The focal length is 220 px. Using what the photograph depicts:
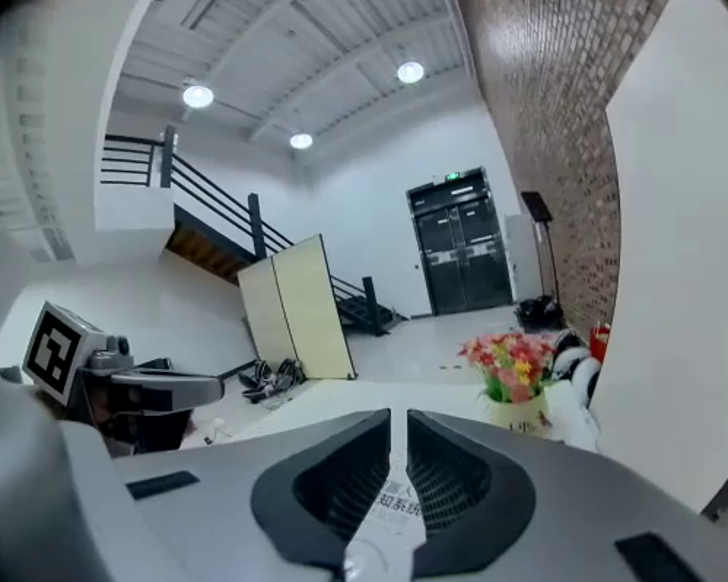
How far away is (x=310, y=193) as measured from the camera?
21.964 ft

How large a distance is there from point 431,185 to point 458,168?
769 mm

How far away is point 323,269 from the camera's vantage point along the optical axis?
8.516 feet

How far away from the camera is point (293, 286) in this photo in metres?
2.85

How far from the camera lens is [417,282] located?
5.39m

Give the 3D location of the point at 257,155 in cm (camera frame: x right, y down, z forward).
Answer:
(-295.2, -365.0, 533.4)

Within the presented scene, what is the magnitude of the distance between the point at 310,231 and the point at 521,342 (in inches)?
264.88

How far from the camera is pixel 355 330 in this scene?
5.77 meters

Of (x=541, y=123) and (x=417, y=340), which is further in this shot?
(x=417, y=340)

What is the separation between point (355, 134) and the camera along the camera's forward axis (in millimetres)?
5566

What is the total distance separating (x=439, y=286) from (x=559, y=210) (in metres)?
3.53

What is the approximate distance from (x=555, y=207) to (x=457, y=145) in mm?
3545

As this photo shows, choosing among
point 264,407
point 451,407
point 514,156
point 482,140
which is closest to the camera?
point 451,407

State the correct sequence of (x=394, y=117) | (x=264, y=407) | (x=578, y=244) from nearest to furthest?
(x=578, y=244)
(x=264, y=407)
(x=394, y=117)

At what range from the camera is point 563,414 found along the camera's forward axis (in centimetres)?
26.9

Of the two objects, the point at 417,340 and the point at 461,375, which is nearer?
the point at 461,375

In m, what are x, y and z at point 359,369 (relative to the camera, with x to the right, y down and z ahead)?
(-0.078, 1.096, 2.966)

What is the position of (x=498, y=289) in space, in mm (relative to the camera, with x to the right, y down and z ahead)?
(3023, -64, 4416)

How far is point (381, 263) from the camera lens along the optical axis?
5.79 meters

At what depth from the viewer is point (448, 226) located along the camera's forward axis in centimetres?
487.6

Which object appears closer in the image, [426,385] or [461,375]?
[426,385]

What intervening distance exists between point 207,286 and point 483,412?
506.9cm

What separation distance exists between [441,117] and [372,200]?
275.0 centimetres
